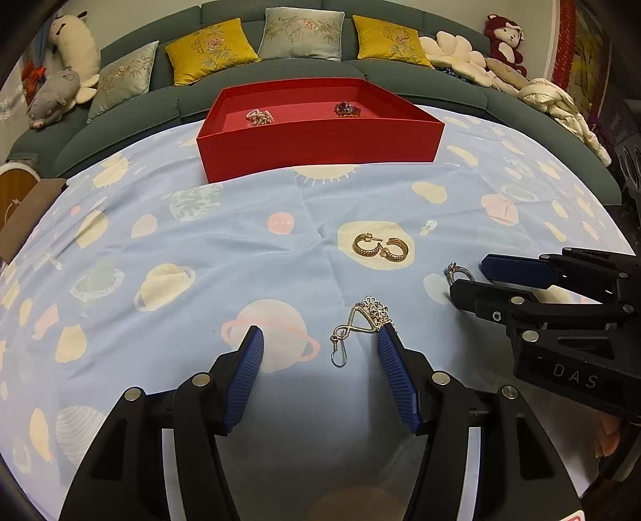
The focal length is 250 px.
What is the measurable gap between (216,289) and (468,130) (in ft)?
1.51

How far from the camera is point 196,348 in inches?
4.60

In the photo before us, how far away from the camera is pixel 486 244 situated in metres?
0.17

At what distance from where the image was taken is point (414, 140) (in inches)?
8.45

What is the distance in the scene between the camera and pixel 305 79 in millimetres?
325

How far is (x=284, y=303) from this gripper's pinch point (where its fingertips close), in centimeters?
2.6

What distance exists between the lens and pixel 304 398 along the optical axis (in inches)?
4.14

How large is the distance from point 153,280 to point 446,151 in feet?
1.10

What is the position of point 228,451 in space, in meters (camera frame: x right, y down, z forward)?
(-0.043, 0.084, 0.086)

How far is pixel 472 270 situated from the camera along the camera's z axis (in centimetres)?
15.2

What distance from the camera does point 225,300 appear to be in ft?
0.45

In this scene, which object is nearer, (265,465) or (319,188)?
(265,465)

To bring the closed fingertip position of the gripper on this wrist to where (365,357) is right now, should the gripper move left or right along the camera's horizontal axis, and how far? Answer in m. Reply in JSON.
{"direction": "right", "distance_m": 0.022}

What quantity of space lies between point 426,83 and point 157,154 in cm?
105.8

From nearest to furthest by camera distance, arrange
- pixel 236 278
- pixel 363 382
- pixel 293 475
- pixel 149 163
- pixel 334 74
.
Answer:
1. pixel 293 475
2. pixel 363 382
3. pixel 236 278
4. pixel 149 163
5. pixel 334 74

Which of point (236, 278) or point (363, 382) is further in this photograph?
point (236, 278)

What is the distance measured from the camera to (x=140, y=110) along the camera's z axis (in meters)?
0.61

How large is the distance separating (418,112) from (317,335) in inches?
10.72

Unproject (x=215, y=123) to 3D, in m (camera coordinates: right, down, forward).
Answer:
(-0.128, -0.176, 0.242)

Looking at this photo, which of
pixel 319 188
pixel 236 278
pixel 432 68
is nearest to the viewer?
pixel 236 278

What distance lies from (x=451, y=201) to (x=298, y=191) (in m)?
0.14

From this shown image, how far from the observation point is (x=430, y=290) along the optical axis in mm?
142

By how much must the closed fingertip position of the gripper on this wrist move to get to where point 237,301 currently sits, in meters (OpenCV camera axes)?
(-0.048, -0.016, 0.005)

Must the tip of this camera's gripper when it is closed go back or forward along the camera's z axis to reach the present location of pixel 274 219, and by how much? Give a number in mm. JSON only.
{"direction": "forward", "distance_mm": 45}

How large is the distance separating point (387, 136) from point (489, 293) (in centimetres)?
17.1

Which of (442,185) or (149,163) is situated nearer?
(442,185)

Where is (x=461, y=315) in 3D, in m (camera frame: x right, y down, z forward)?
(0.084, 0.028, 0.131)
